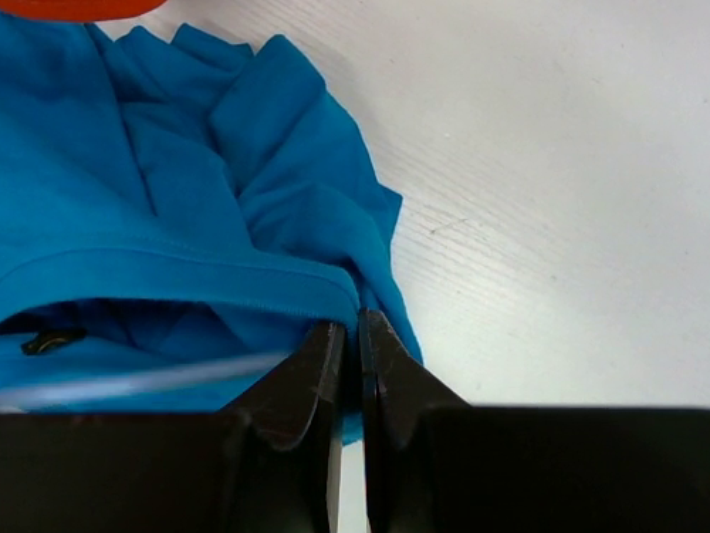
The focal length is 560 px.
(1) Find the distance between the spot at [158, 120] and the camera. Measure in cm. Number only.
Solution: 23.5
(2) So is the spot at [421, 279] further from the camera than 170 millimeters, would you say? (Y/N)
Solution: Y.
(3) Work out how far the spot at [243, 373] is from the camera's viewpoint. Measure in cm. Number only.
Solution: 21.0
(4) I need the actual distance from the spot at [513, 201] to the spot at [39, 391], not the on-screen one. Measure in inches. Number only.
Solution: 9.4
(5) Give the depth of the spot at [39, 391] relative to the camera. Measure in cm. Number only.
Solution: 20.0
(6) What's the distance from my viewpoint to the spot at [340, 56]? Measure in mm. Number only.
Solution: 277
